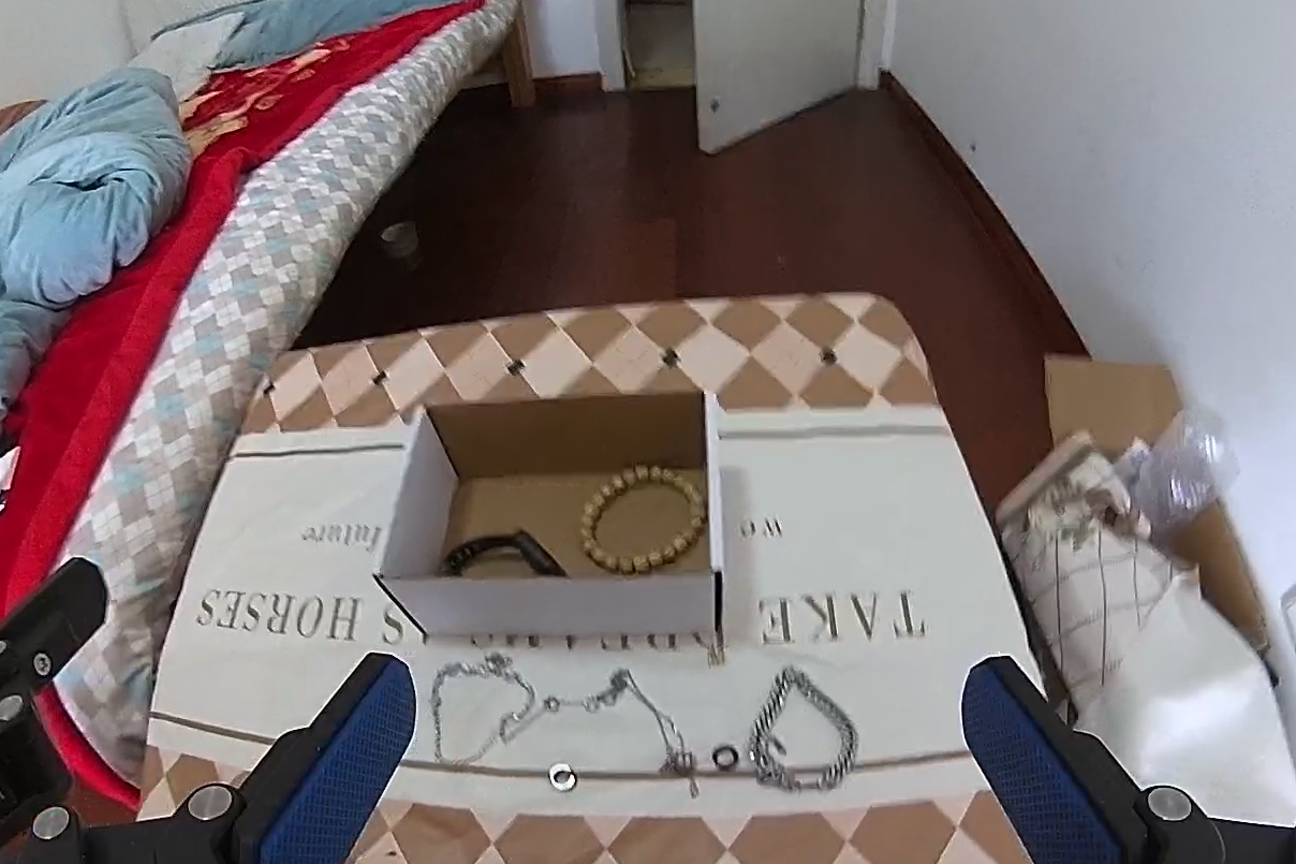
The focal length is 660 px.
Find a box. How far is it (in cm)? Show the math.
Position in the image: (510, 465)
Endpoints: (547, 399), (550, 635)
Apparent span = √((550 - 547)² + (635 - 399)²) = 236 px
Real span ≈ 14.0 cm
Distance = focal length × real span / apparent span = 660 × 14.0 / 236 = 39.2 cm
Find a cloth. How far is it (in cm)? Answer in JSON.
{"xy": [188, 324], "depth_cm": 54.7}
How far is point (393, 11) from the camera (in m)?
1.276
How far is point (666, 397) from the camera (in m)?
0.389
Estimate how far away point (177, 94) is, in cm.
127.2
